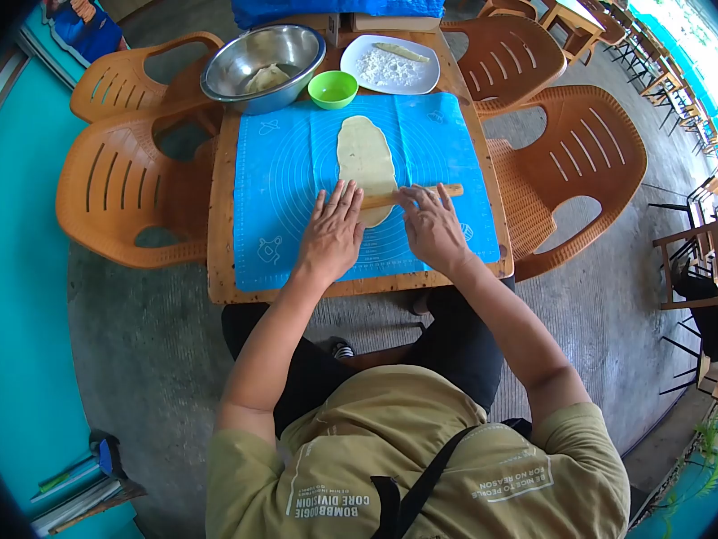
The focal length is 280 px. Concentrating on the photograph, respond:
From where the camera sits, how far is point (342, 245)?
0.411 m

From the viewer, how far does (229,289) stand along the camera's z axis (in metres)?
0.461

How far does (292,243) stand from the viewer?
0.473 m

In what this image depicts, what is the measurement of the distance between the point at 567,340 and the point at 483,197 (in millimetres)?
1101

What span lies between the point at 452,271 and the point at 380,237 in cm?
14.8

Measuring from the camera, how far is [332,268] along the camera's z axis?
15.79 inches

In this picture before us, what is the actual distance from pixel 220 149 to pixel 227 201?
0.131 meters

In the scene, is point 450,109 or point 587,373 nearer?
point 450,109

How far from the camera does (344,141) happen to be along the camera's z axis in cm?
50.3

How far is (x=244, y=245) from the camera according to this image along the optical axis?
47.1cm

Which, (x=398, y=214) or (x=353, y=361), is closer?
(x=398, y=214)

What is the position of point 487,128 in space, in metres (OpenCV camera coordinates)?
(0.654, -0.724, 1.169)

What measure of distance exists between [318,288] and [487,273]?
246mm

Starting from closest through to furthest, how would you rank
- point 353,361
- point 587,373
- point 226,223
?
point 226,223 < point 353,361 < point 587,373

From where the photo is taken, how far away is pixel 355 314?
1.059 meters

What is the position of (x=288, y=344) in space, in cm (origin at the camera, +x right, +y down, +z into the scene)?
(-10.1, 10.7, 37.7)

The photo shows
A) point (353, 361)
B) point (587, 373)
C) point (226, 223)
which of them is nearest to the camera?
point (226, 223)

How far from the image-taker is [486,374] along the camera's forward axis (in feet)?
1.583

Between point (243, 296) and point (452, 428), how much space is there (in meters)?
0.394

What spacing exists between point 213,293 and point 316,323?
0.619 metres

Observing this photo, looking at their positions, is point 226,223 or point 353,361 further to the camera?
point 353,361

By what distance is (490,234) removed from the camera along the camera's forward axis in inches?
19.33

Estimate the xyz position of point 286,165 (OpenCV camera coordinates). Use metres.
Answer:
(-0.141, -0.199, 0.492)
